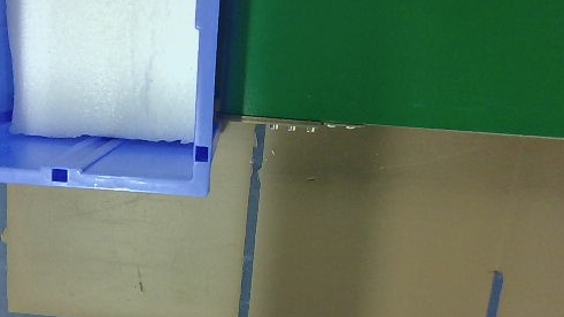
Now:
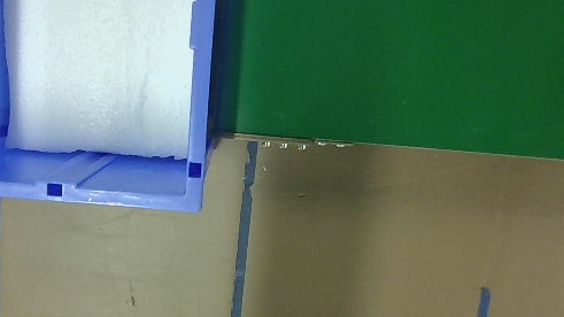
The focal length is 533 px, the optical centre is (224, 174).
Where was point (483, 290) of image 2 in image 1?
[495, 273]
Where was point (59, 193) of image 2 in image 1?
[64, 179]
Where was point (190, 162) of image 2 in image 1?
[196, 146]
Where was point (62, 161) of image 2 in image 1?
[67, 146]
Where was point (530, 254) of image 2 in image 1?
[543, 236]
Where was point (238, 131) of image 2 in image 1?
[245, 114]
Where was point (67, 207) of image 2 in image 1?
[73, 192]
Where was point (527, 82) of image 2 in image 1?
[543, 60]
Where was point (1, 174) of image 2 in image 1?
[6, 159]
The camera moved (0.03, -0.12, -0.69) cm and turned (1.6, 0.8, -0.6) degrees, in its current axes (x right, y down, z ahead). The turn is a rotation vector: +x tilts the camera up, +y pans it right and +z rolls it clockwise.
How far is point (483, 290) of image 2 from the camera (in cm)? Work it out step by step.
In image 1: (495, 273)
Lens distortion: small
With the camera's turn undone = (495, 273) rotated by (-1.6, -0.8, 0.6) degrees = (486, 291)
Parallax in x = 486 - 483 = 3 px, too small to triangulate
Depth ~ 51.7 cm
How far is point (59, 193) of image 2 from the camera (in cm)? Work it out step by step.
In image 1: (64, 179)
Lens distortion: small
With the camera's turn undone = (64, 179) rotated by (-1.6, -0.8, 0.6) degrees = (56, 192)
Parallax in x = 56 - 59 = -3 px, too small to triangulate
Depth ~ 36.3 cm
